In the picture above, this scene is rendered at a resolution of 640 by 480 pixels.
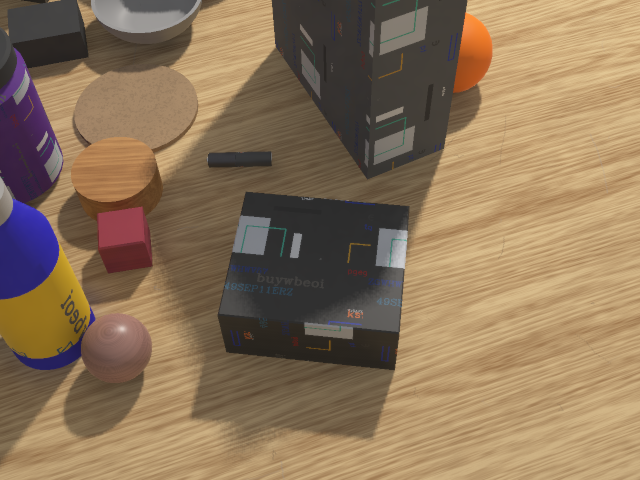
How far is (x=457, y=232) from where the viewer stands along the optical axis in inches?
21.07

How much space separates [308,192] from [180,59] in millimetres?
167

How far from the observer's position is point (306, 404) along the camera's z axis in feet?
1.534

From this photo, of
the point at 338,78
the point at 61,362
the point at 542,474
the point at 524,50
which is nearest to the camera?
the point at 542,474

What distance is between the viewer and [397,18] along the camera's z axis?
45.6cm

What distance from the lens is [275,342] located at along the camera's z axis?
468 mm

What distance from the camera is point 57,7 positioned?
0.634m

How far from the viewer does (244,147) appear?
581mm

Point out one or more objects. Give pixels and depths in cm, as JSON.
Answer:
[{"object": "battery", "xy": [239, 159], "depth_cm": 56.3}, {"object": "block", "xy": [124, 240], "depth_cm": 50.1}]

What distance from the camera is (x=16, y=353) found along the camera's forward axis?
475mm

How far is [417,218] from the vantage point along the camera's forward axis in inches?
21.36

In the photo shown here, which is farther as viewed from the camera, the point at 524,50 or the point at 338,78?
the point at 524,50

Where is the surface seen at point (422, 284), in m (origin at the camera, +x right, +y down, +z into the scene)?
(0.064, 0.028, 0.513)

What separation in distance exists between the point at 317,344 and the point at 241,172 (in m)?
0.158

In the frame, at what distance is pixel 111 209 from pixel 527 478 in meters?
0.302

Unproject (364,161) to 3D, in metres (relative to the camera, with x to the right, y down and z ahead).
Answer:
(0.030, -0.053, 0.553)

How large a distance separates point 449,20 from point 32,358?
1.024 ft

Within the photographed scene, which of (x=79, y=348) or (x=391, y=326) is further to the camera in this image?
(x=79, y=348)
